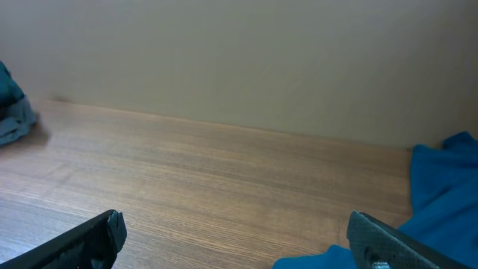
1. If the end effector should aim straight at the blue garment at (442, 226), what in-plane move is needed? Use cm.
28.2 cm to the right and 18.3 cm down should do it.
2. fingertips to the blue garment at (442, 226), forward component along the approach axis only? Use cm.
About 17.8 cm, forward only.
